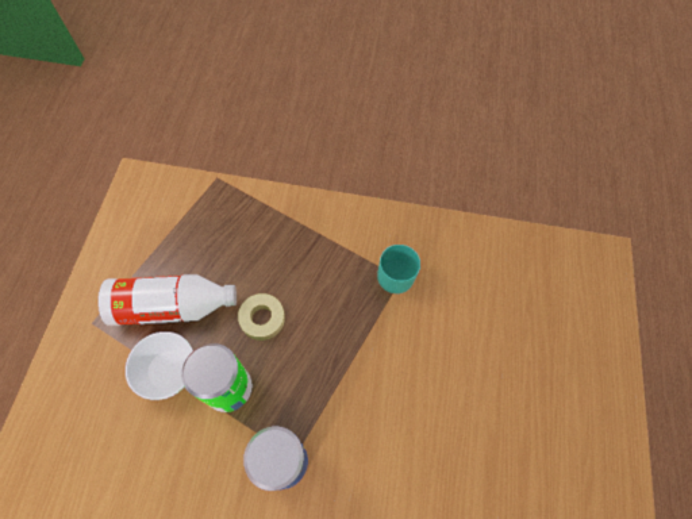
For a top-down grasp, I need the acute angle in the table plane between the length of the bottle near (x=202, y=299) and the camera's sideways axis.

approximately 4°

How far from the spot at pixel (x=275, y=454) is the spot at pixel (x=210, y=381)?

approximately 11 centimetres

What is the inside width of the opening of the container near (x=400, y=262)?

approximately 6 centimetres

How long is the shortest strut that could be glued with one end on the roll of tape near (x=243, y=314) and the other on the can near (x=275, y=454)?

approximately 14 centimetres

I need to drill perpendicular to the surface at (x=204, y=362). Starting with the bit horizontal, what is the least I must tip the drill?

approximately 90°

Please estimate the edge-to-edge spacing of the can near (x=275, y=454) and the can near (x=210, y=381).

approximately 6 centimetres

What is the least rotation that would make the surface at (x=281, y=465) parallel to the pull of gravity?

approximately 90°

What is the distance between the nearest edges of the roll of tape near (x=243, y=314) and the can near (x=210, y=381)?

approximately 4 centimetres

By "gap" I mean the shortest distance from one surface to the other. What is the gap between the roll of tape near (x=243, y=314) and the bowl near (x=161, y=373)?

approximately 7 centimetres

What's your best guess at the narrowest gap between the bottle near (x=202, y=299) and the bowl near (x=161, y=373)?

approximately 2 centimetres

